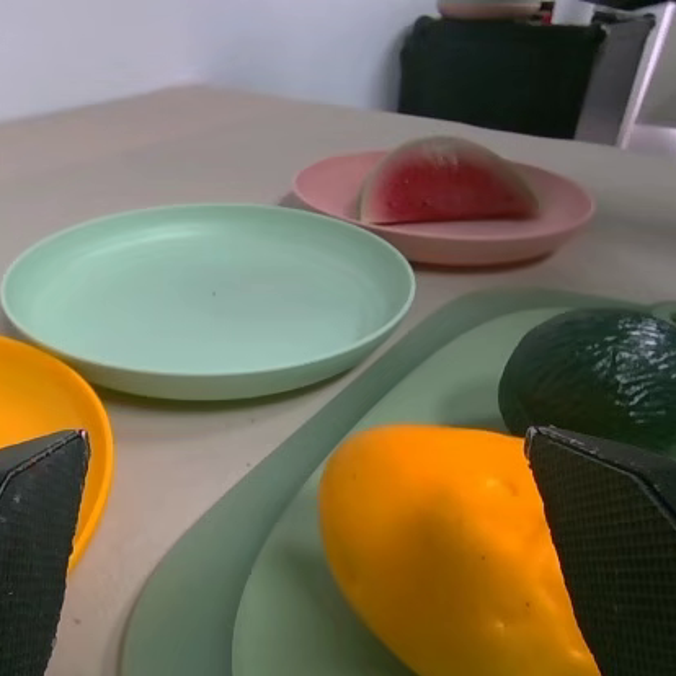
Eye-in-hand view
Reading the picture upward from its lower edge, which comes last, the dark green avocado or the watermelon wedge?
The watermelon wedge.

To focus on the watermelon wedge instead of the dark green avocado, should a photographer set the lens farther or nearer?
Farther.

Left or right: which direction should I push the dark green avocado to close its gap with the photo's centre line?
Left.

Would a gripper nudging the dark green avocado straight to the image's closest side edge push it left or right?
Right.

